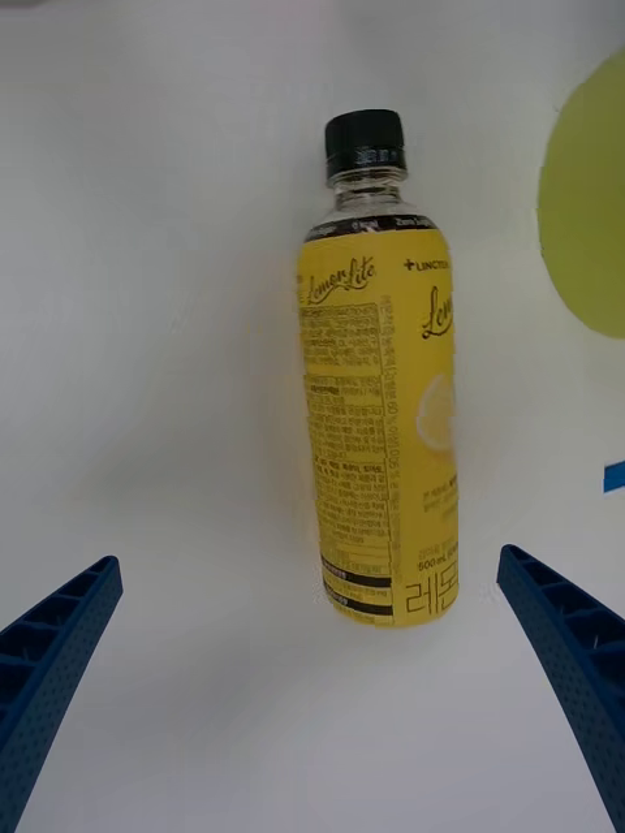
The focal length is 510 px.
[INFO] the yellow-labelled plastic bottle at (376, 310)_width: 0.06m
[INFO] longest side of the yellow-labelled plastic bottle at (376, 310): 0.20m
